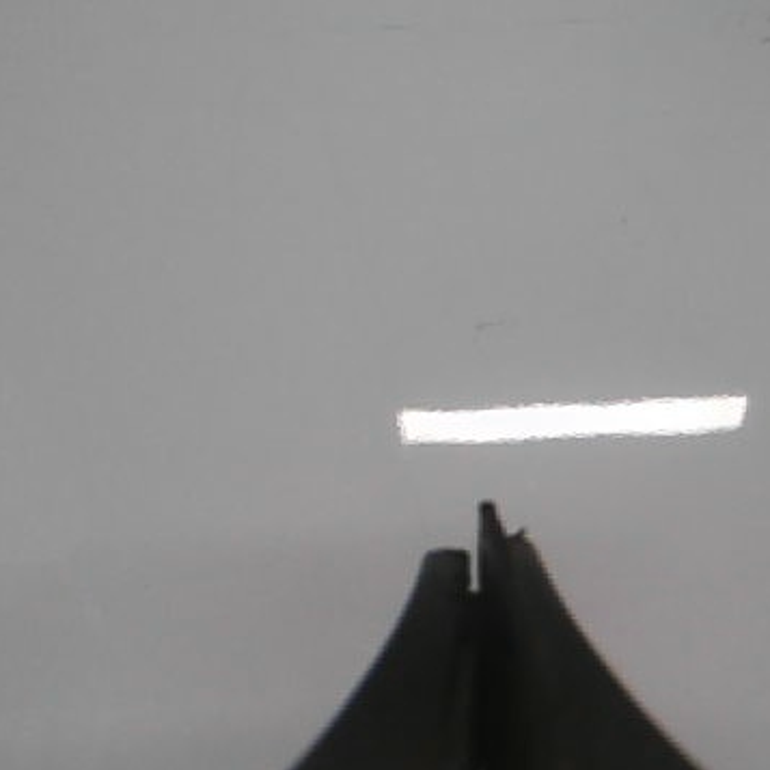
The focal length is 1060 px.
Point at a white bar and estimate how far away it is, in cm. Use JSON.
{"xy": [684, 415], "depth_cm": 32.6}
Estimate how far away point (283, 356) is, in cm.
33.2
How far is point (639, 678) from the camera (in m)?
0.316
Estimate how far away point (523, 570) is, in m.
0.105
